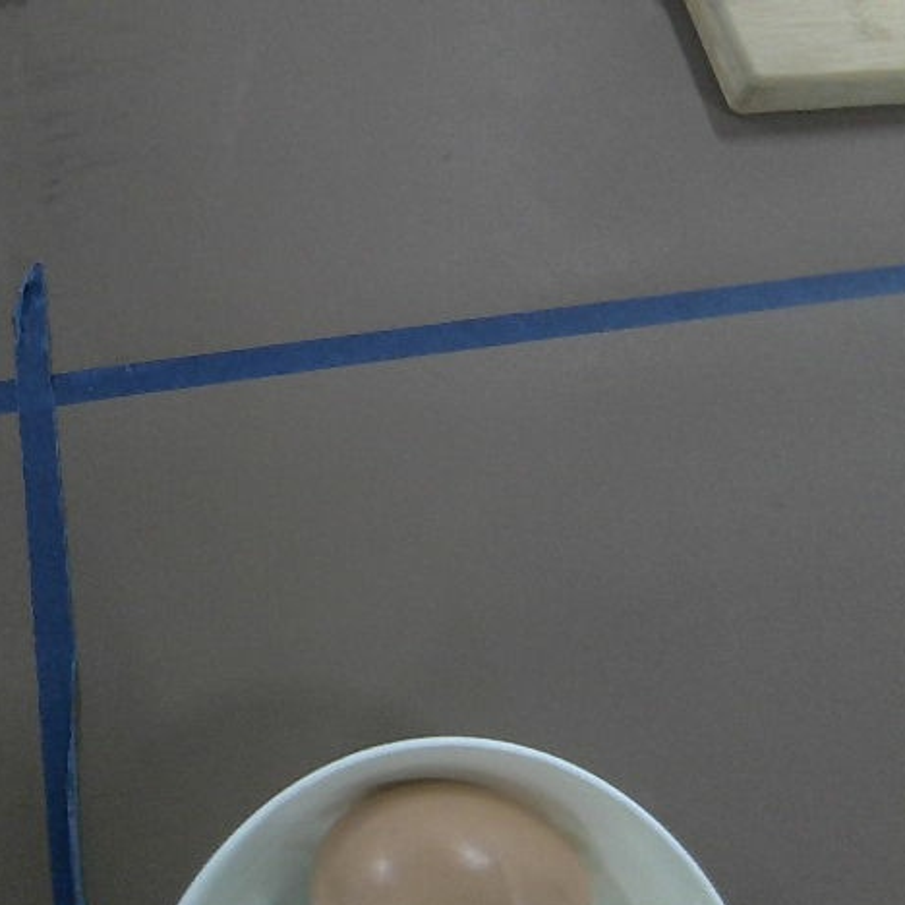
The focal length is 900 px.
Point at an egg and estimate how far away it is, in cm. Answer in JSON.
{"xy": [432, 851], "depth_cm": 19.0}
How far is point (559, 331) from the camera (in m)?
0.274
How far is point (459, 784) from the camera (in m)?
0.200
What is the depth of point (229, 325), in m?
0.264
